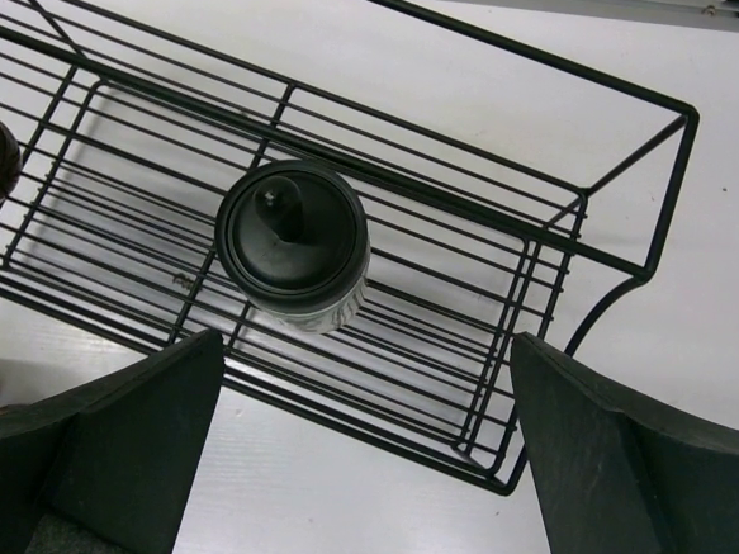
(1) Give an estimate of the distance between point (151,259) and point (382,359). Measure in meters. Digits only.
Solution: 0.225
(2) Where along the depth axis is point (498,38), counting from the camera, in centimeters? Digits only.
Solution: 22.3
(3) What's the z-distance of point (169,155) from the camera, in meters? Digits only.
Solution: 0.467
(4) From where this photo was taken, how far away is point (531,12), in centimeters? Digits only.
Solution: 50.0
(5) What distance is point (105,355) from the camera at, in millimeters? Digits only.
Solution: 436
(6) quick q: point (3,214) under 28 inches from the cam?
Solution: yes
